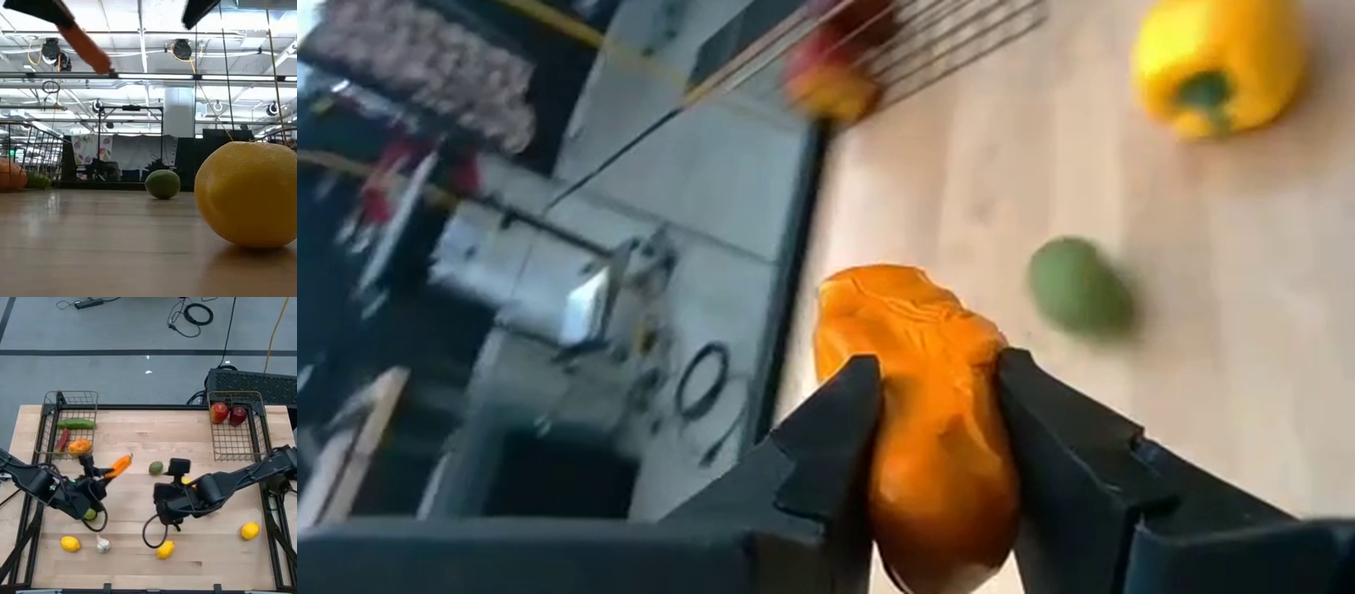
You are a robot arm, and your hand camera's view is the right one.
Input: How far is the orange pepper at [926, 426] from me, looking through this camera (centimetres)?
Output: 8.7 cm.
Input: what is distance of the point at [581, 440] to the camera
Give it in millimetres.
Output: 2516 mm.
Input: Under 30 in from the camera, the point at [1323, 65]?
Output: Yes.
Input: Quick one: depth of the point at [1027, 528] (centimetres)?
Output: 8.6 cm.
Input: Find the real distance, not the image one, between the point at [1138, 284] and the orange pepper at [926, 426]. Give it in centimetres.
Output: 30.6 cm.
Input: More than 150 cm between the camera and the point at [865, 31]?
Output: No.
